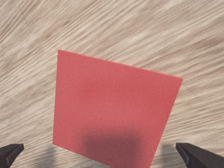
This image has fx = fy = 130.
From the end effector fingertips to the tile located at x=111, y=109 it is 33 mm.
